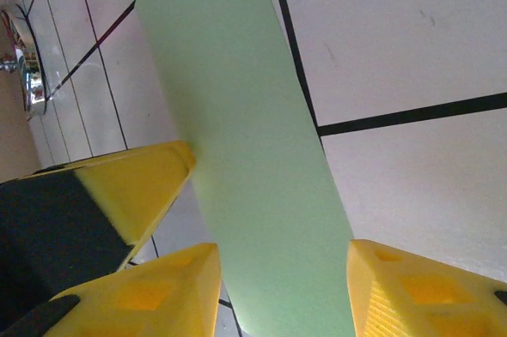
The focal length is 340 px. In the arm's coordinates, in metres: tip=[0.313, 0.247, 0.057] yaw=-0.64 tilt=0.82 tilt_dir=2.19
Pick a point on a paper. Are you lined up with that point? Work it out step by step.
Paper: pixel (250, 123)
Spot straight below the gripper: (369, 207)
Error right in the image ≈ -0.062 m
Error up in the image ≈ 0.023 m
Image right, in the arm's axes = (cos(yaw), sin(yaw)) = (cos(-0.64), sin(-0.64)) = (0.802, -0.597)
Image up, in the arm's axes = (-sin(yaw), cos(yaw)) = (0.597, 0.802)
Move = error right × image right + error up × image up = -0.062 × (0.802, -0.597) + 0.023 × (0.597, 0.802) = (-0.036, 0.055) m
New position = tip + move = (0.313, 0.247) + (-0.036, 0.055) = (0.277, 0.302) m
Length of the move = √((-0.036)² + 0.055²) = 0.066 m
Lined up (within 0.02 m)? 0.066 ≥ 0.02, so no
